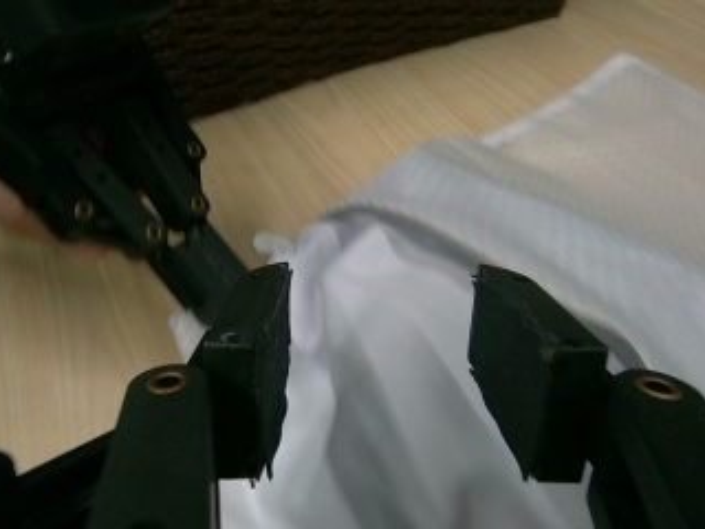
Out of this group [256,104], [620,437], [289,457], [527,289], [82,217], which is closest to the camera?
[620,437]

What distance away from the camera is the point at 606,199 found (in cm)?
27.5

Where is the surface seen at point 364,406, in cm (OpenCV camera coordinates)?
(0.5, 6.1, 20.6)

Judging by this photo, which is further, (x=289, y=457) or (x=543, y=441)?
(x=289, y=457)

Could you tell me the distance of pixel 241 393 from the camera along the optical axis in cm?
7.1

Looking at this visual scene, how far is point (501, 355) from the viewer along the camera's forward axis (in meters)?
0.09

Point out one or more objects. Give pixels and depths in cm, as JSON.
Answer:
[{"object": "garment", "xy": [380, 353], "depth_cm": 22.1}]

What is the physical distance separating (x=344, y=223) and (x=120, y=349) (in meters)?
0.13

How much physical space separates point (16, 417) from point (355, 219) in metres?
0.18

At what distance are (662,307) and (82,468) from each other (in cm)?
25.2

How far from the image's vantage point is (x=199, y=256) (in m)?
0.18

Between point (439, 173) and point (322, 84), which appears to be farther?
point (322, 84)

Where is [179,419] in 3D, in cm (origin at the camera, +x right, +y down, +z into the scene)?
(-2.2, 2.0, 6.0)

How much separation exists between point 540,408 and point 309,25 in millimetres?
296

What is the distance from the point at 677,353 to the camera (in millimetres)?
220

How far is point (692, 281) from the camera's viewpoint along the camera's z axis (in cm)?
24.3

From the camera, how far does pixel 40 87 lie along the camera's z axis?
14.9 cm

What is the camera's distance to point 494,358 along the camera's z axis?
90mm
